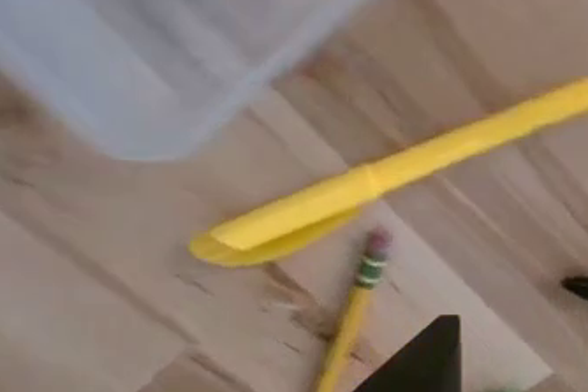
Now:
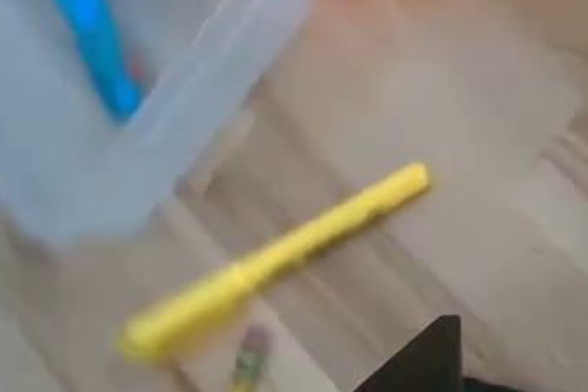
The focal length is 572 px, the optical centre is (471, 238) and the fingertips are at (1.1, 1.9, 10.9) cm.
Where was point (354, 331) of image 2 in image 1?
[490, 234]
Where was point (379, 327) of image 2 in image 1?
[516, 232]
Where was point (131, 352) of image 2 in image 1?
[213, 254]
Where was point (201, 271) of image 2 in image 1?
[306, 174]
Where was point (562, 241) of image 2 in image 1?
out of view
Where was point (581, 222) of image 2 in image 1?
out of view
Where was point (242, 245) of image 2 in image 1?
[355, 141]
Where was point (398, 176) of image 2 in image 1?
[563, 93]
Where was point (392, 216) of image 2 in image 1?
[544, 126]
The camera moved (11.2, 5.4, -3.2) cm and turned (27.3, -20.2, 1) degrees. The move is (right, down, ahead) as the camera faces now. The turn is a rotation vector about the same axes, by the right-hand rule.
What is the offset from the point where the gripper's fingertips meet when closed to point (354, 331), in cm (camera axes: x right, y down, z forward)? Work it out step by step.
In image 1: (490, 234)
Lens distortion: small
Without the rotation = (490, 234) rotated by (-27.3, 20.2, -1) degrees = (727, 542)
Disparity in x = 727 - 354 = 373 px
Pixels from centre = 727 - 471 = 256 px
Depth = (focal length * move right - pixels from centre * move ahead) / disparity = (572 * 11.2 - 256 * (-3.2)) / 373 = (6406.4 - (-819.2)) / 373 = 7225.6 / 373 = 19.4 cm
Right of the camera = (x - centre x) * depth / focal length = (354 - 471) * 19.4 / 572 = -4.0 cm
Down from the camera = (y - centre y) * depth / focal length = (331 - 238) * 19.4 / 572 = 3.2 cm
From the fingertips = (right, down, depth) - fingertips = (-4.0, 3.2, 19.4) - (1.1, 1.9, 10.9) = (-5.1, 1.3, 8.5) cm
Between the fingers? no
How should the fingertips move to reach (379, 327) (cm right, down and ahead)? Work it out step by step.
In image 1: (516, 232)
Lens distortion: small
Without the rotation = (516, 232) rotated by (-27.3, 20.2, -1) degrees = (762, 542)
Disparity in x = 762 - 379 = 383 px
Pixels from centre = 762 - 471 = 291 px
Depth = (focal length * move right - pixels from centre * move ahead) / disparity = (572 * 11.2 - 291 * (-3.2)) / 383 = (6406.4 - (-931.2)) / 383 = 7337.6 / 383 = 19.2 cm
Right of the camera = (x - centre x) * depth / focal length = (379 - 471) * 19.2 / 572 = -3.1 cm
Down from the camera = (y - centre y) * depth / focal length = (327 - 238) * 19.2 / 572 = 3.0 cm
From the fingertips = (right, down, depth) - fingertips = (-3.1, 3.0, 19.2) - (1.1, 1.9, 10.9) = (-4.2, 1.1, 8.3) cm
Between the fingers? no
